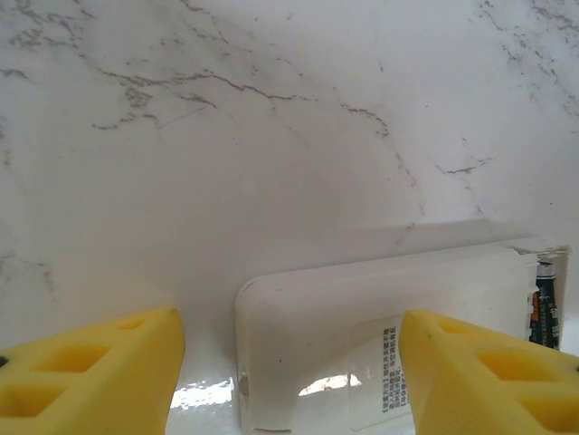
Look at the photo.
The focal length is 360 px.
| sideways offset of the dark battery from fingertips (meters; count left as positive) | -0.091 |
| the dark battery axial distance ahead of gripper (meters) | 0.025 |
